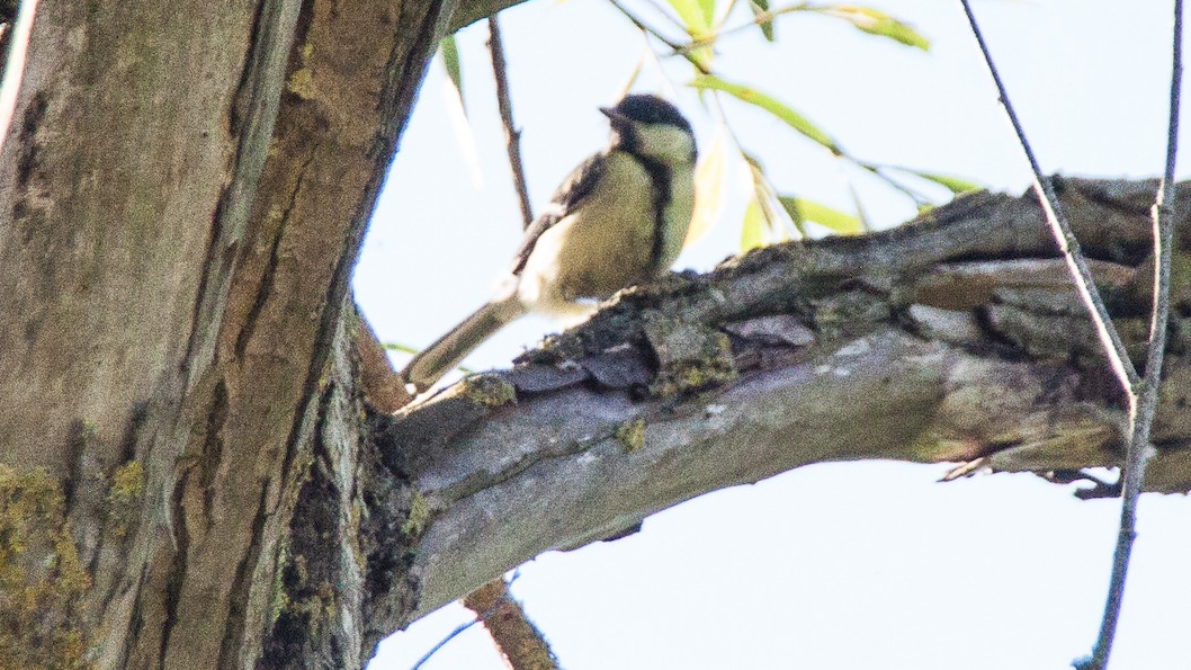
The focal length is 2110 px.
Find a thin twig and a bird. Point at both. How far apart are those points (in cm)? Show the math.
Thin twig: pixel (509, 119), depth: about 63.4 cm
Bird: pixel (591, 231), depth: about 78.5 cm
Gap in the image plane: about 4.6 cm
Depth gap = 78.5 - 63.4 = 15.1 cm
Straight-line distance = sqrt(gap in the image plane^2 + depth gap^2) = sqrt(4.6^2 + 15.1^2) = 15.8 cm
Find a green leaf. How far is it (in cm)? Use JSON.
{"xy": [768, 107], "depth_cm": 64.7}
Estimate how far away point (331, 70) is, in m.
0.441
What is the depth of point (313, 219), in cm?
44.1
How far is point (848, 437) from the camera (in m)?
0.550
